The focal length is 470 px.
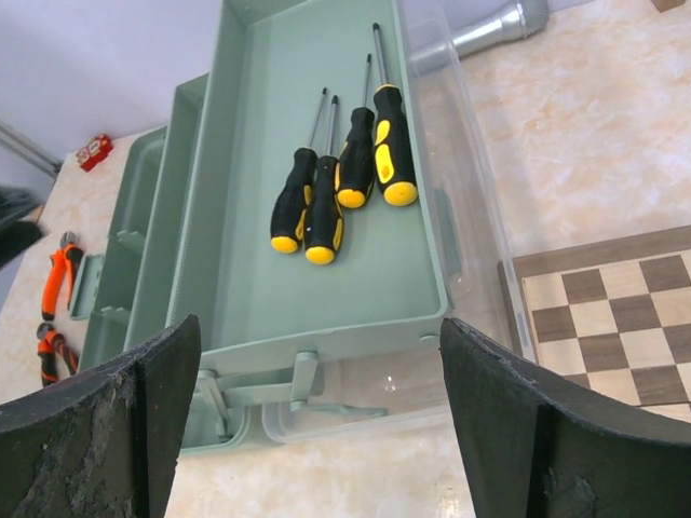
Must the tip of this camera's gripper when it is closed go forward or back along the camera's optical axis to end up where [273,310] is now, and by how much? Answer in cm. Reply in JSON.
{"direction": "forward", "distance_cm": 15.8}

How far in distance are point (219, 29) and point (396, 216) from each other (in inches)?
10.75

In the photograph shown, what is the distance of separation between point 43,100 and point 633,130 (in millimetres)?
909

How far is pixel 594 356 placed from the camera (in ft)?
1.259

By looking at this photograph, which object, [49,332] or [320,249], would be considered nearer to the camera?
[320,249]

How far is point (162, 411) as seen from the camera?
0.367ft

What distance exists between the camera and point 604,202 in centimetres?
46.2

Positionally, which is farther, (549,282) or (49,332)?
(49,332)

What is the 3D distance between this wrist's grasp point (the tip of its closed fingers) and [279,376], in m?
0.178

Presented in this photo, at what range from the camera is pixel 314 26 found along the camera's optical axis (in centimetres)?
43.9

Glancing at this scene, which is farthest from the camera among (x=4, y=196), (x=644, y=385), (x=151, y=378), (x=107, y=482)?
(x=644, y=385)

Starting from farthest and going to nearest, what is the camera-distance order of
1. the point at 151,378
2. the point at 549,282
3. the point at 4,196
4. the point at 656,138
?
the point at 656,138, the point at 549,282, the point at 4,196, the point at 151,378

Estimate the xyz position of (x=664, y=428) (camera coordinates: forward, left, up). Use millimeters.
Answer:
(67, -46, -24)

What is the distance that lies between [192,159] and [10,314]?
1.681 feet

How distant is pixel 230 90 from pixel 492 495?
393mm

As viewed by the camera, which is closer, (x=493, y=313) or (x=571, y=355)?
(x=571, y=355)

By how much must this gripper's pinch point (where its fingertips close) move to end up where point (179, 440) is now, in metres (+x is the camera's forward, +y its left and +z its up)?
(-0.023, 0.037, -0.028)

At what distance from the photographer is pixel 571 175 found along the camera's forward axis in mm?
488

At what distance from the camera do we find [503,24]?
0.576 metres

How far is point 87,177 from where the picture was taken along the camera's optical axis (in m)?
0.861

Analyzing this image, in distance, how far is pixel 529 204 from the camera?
1.611ft

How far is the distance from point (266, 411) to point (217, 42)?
327 mm

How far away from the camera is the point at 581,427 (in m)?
0.069

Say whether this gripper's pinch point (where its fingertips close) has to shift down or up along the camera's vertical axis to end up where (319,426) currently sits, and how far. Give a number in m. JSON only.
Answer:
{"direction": "down", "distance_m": 0.104}

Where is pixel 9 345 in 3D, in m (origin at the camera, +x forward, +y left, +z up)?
(0.727, 0.541, -0.140)

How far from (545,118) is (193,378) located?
0.515 metres

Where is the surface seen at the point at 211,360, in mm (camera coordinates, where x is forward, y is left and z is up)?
(275, 80, -61)
